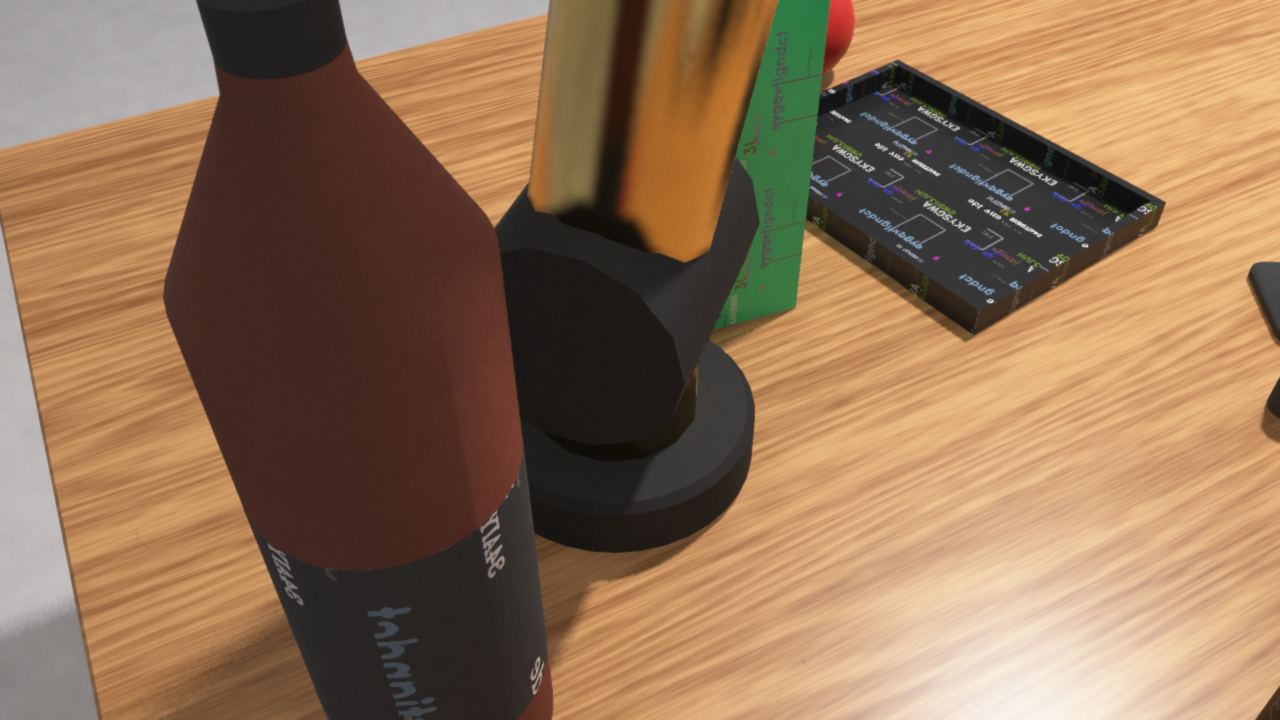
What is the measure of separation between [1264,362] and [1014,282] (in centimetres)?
13.7

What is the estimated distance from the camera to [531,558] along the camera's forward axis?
380 mm

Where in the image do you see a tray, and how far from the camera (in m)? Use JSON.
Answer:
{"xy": [961, 196], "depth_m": 0.713}

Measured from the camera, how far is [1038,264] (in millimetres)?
661

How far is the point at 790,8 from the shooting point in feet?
1.662

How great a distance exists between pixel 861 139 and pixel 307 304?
0.567 metres

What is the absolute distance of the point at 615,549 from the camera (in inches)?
20.00

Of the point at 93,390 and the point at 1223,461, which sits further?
the point at 93,390

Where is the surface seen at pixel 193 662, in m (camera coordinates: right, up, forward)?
(-0.190, -0.129, 0.475)

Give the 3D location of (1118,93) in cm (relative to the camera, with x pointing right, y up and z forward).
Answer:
(34.7, 19.3, 80.9)

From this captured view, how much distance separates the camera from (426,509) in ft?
1.018

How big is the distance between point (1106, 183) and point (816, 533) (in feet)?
1.109

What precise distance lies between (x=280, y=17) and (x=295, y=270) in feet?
0.187

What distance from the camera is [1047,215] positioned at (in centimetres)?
69.7

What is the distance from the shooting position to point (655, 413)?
450mm

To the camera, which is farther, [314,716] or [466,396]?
[314,716]

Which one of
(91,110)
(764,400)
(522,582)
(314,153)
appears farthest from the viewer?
(91,110)

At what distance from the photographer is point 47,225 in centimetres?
70.5
